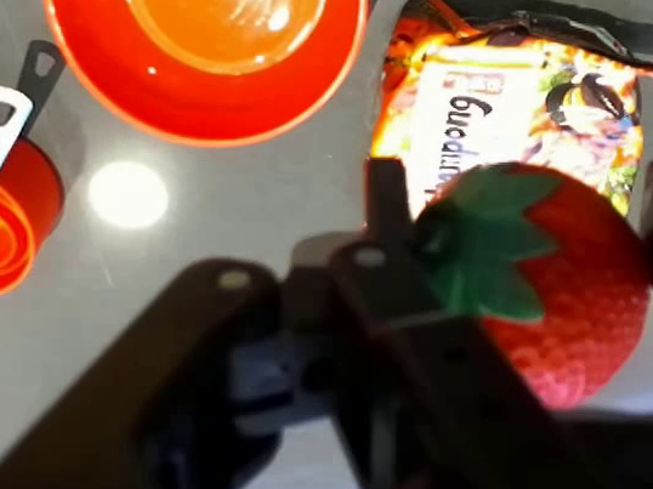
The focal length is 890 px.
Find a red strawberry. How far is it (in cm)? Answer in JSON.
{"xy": [531, 246], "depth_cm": 15.3}
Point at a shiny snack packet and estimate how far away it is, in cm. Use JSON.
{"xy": [514, 70], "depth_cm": 40.0}
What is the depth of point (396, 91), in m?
0.42
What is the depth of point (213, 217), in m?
0.51
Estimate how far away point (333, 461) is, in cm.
61.2
